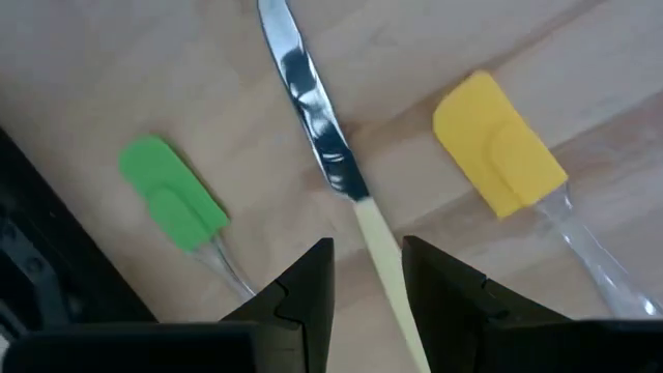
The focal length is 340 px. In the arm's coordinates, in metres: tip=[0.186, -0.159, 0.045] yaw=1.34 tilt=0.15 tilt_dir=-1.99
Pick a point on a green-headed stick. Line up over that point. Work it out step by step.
Green-headed stick: at (170, 197)
Going straight down, the gripper lands at: (372, 193)
Gap right in the picture ≈ -0.109 m
Gap up in the picture ≈ -0.008 m
Picture right, in the arm's axes = (cos(yaw), sin(yaw)) = (cos(1.34), sin(1.34)) = (0.229, 0.973)
Picture up, in the arm's axes = (-sin(yaw), cos(yaw)) = (-0.973, 0.229)
Move = gap right · picture right + gap up · picture up = -0.109 · (0.229, 0.973) + (-0.008) · (-0.973, 0.229) = (-0.017, -0.108) m
Target = tip + move = (0.186, -0.159) + (-0.017, -0.108) = (0.169, -0.267) m
Length of the move = √((-0.017)² + (-0.108)²) = 0.109 m
Lined up already (within 0.02 m)? 0.109 ≥ 0.02, so no
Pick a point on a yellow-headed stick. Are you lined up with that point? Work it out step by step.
Yellow-headed stick: at (498, 156)
Going straight down, the gripper lands at: (372, 193)
Gap right in the picture ≈ 0.054 m
Gap up in the picture ≈ 0.020 m
Picture right, in the arm's axes = (cos(yaw), sin(yaw)) = (cos(1.34), sin(1.34)) = (0.229, 0.973)
Picture up, in the arm's axes = (-sin(yaw), cos(yaw)) = (-0.973, 0.229)
Move = gap right · picture right + gap up · picture up = 0.054 · (0.229, 0.973) + 0.020 · (-0.973, 0.229) = (-0.007, 0.057) m
Target = tip + move = (0.186, -0.159) + (-0.007, 0.057) = (0.179, -0.102) m
Length of the move = √((-0.007)² + 0.057²) = 0.057 m
Lined up (within 0.02 m)? 0.057 ≥ 0.02, so no
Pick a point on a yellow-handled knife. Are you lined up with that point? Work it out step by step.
Yellow-handled knife: at (379, 238)
Going straight down, the gripper lands at: (372, 193)
Gap right in the picture ≈ 0.005 m
Gap up in the picture ≈ -0.024 m
Picture right, in the arm's axes = (cos(yaw), sin(yaw)) = (cos(1.34), sin(1.34)) = (0.229, 0.973)
Picture up, in the arm's axes = (-sin(yaw), cos(yaw)) = (-0.973, 0.229)
Move = gap right · picture right + gap up · picture up = 0.005 · (0.229, 0.973) + (-0.024) · (-0.973, 0.229) = (0.024, -0.001) m
Target = tip + move = (0.186, -0.159) + (0.024, -0.001) = (0.210, -0.160) m
Length of the move = √(0.024² + (-0.001)²) = 0.024 m
Lined up (within 0.02 m)? 0.024 ≥ 0.02, so no
